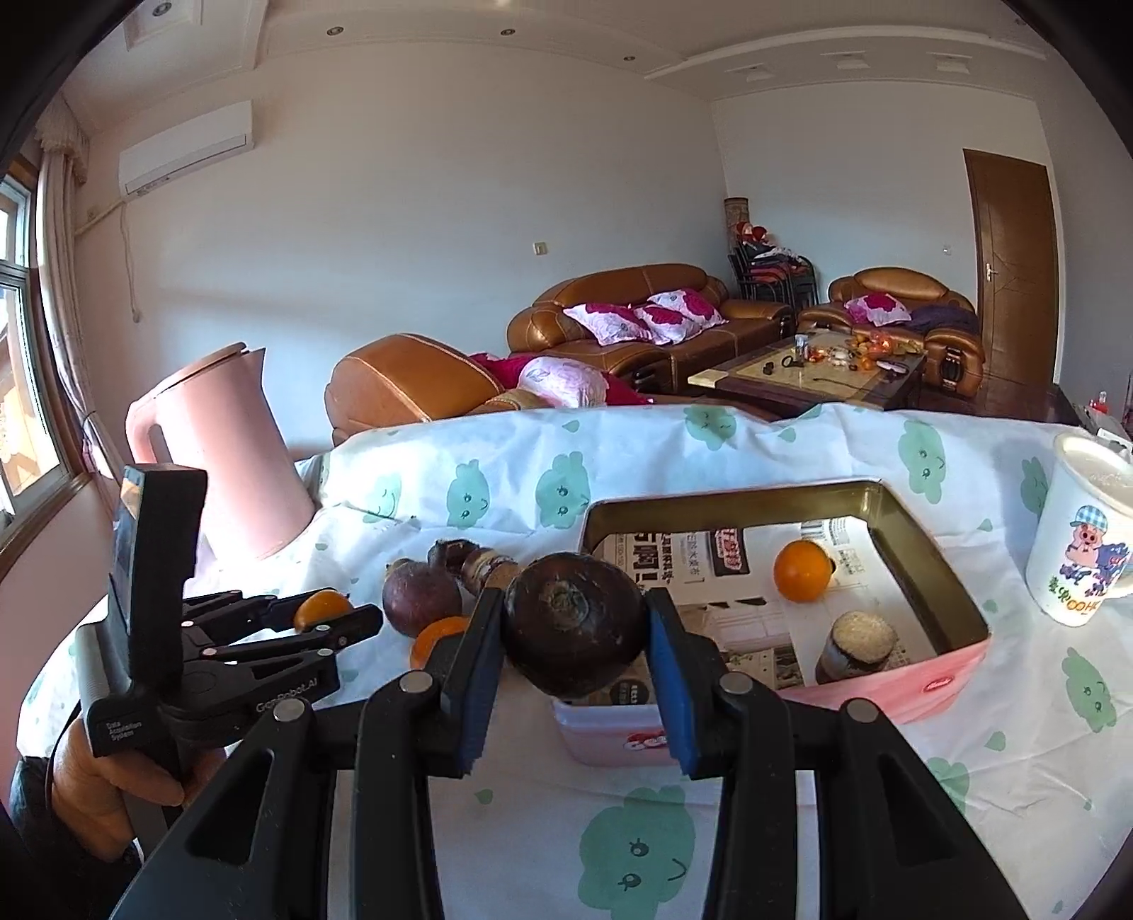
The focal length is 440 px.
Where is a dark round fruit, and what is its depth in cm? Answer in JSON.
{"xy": [576, 621], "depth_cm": 10.2}
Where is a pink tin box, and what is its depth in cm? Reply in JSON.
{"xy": [603, 736], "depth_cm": 14.9}
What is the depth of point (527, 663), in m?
0.101
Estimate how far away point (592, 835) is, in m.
0.134
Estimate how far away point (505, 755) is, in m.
0.175
